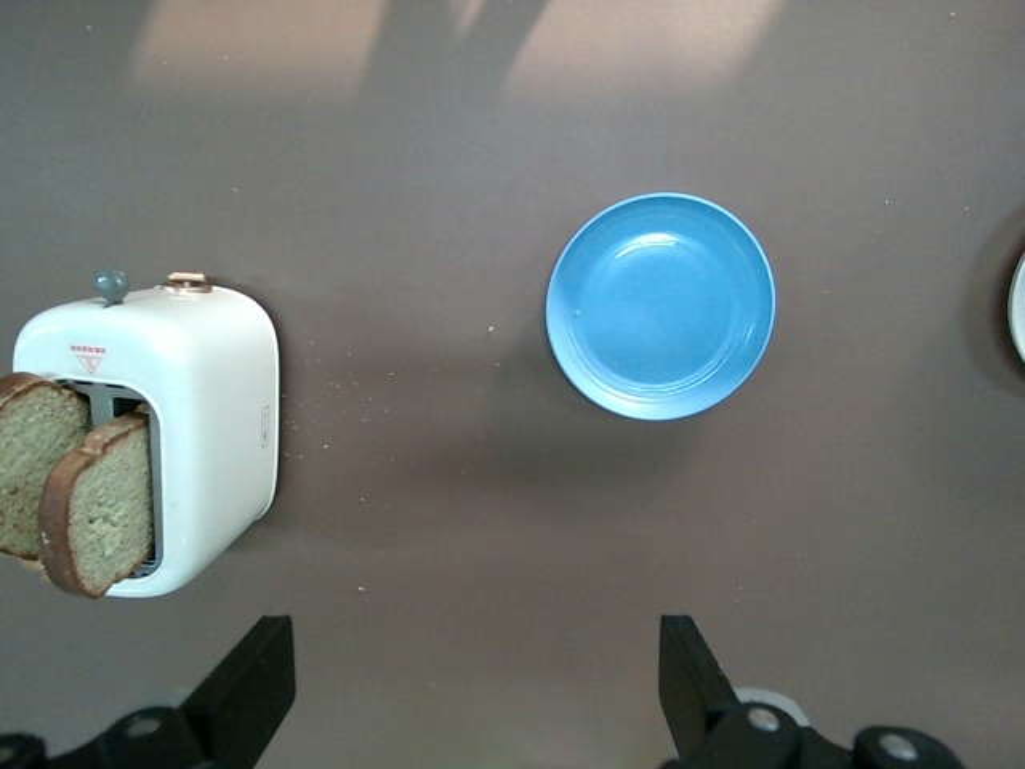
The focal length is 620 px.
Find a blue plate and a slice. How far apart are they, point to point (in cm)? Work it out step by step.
Blue plate: at (660, 311), depth ≈ 56.0 cm
Slice: at (98, 495), depth ≈ 39.6 cm
Gap across the image ≈ 42.3 cm
Depth gap = 56.0 − 39.6 = 16.4 cm
Straight-line distance = √(gap across the image² + depth gap²) = √(42.3² + 16.4²) = 45.4 cm
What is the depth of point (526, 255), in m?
0.557
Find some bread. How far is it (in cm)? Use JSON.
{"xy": [44, 417], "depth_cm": 40.5}
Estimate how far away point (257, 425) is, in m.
0.539
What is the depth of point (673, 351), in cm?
56.7
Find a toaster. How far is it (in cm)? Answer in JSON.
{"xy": [186, 348], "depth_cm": 43.4}
